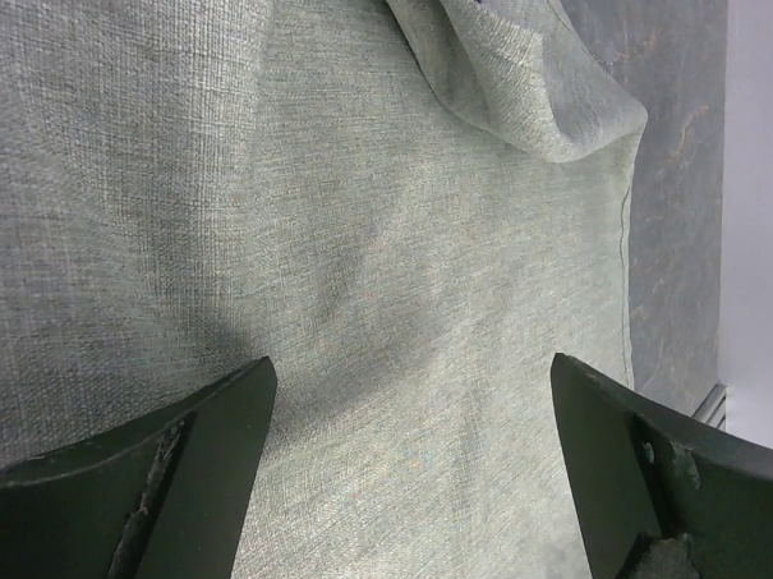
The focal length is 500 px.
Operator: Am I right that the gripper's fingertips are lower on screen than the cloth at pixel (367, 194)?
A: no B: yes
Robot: B: yes
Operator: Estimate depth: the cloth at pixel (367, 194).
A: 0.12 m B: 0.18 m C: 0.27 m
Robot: B: 0.18 m
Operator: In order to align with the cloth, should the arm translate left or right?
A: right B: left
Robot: B: left
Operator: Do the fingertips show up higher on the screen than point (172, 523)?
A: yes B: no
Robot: A: yes
